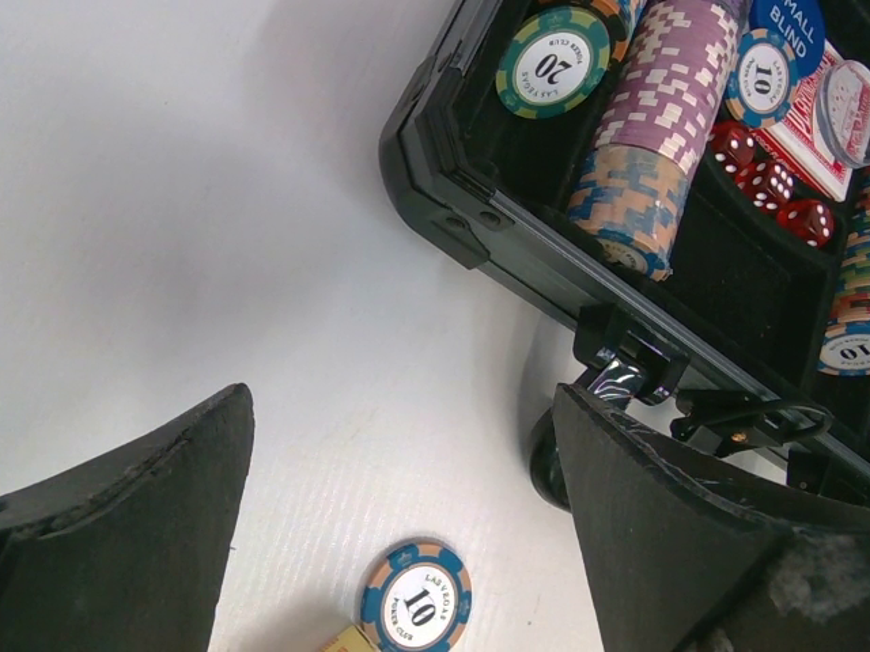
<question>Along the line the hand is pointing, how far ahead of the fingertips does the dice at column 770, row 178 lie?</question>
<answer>about 13.1 cm</answer>
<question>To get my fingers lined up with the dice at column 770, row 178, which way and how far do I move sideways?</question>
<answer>right: 16.0 cm</answer>
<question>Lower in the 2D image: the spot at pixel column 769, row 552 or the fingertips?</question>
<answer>the spot at pixel column 769, row 552</answer>
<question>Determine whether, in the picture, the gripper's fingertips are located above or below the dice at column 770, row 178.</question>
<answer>below</answer>
